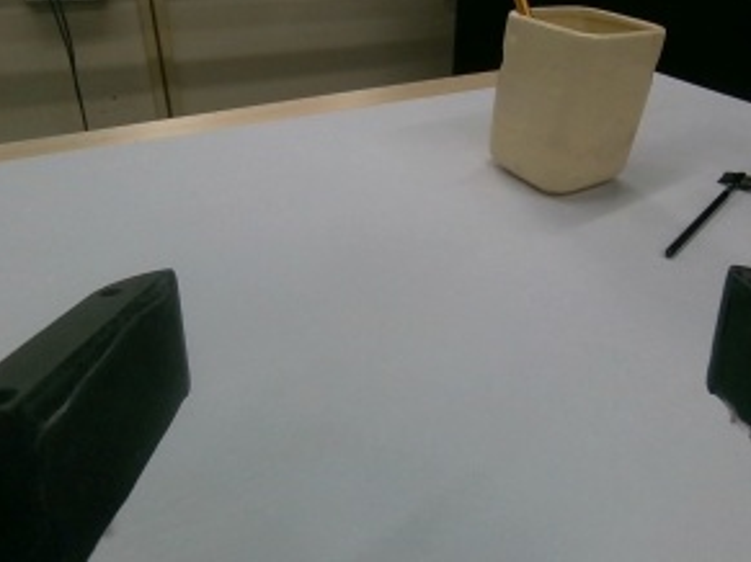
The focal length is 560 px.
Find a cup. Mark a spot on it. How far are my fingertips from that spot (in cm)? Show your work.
Where the fingertips would meet: at (440, 289), depth ≈ 11.4 cm
Cup: at (579, 52), depth ≈ 33.6 cm
Forward = object depth - fingertip depth = 33.6 - 11.4 = 22.2 cm
Right of the fingertips ≈ 10.3 cm
Down from the fingertips ≈ -12.8 cm
Straight-line distance = sqrt(forward^2 + right^2 + down^2) = sqrt(22.2^2 + 10.3^2 + (-12.8)^2) = 27.6 cm
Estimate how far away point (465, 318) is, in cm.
27.7
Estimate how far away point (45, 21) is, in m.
1.215
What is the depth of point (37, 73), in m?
1.254
